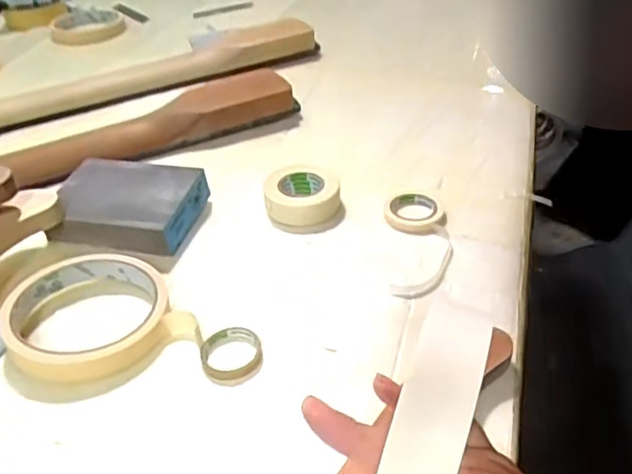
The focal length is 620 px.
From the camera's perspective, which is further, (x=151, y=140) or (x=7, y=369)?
(x=151, y=140)

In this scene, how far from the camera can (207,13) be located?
815mm

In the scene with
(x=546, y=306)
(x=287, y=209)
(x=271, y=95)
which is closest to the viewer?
(x=287, y=209)

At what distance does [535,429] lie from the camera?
1.428 metres

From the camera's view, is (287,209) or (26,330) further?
(287,209)

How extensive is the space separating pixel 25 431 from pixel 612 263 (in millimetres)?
1366

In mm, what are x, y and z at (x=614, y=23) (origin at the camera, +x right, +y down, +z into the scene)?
(331, -237, 673)

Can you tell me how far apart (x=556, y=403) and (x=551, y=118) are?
2.502 ft

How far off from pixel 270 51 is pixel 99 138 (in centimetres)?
19.8

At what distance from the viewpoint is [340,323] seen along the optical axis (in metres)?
0.371

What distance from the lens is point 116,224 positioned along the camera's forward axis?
1.396ft

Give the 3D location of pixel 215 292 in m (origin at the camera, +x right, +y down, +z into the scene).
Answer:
(-0.063, 0.035, 0.395)

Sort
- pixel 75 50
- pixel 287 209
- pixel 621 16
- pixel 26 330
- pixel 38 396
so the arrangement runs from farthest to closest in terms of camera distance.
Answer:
pixel 75 50 → pixel 621 16 → pixel 287 209 → pixel 26 330 → pixel 38 396

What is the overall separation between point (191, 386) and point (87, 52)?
579 mm

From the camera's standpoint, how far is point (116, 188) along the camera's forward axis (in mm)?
450

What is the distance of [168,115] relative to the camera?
1.738 feet

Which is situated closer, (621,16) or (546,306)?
(621,16)

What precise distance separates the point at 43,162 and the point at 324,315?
1.014ft

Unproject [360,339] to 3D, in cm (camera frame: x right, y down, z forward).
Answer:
(2.6, 6.0, 36.3)

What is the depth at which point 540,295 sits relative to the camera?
4.631ft

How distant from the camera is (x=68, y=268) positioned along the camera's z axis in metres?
0.399

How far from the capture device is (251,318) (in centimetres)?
37.1

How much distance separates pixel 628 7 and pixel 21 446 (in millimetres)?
685
